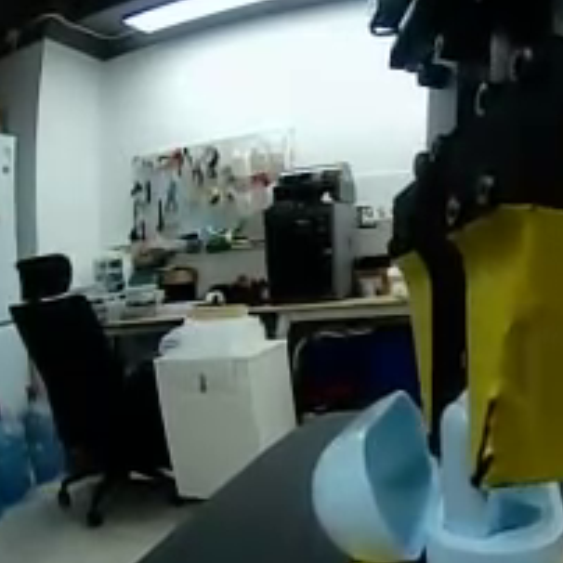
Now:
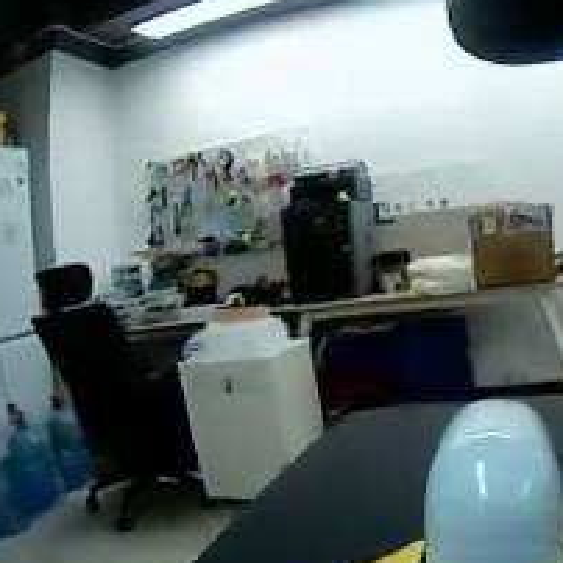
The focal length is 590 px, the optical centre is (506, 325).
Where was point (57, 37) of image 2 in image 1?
[49, 26]
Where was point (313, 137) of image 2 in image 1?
[299, 139]
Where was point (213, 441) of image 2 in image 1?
[185, 440]
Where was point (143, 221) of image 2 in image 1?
[126, 215]
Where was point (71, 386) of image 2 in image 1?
[46, 377]
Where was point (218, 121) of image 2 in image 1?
[206, 117]
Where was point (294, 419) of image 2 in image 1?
[268, 420]
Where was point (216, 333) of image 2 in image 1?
[193, 330]
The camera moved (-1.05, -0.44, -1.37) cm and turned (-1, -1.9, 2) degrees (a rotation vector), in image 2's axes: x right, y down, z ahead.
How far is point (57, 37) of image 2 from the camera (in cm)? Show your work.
In image 1: (49, 26)
Lens distortion: too large to triangulate
Estimated depth ~ 252.5 cm
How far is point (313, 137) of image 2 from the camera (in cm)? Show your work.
In image 1: (299, 139)
Lens distortion: too large to triangulate
Estimated depth ~ 310.8 cm
